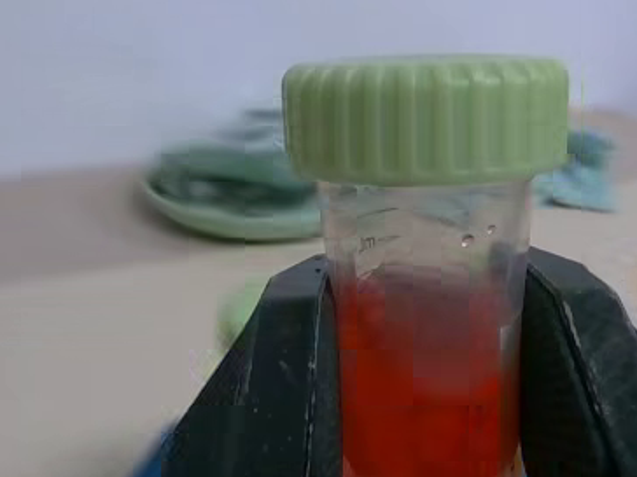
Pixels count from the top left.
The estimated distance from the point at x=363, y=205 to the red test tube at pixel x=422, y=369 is 2 cm.
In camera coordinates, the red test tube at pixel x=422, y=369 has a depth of 8 cm.
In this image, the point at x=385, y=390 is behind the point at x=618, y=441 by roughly 2 cm.
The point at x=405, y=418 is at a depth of 8 cm.
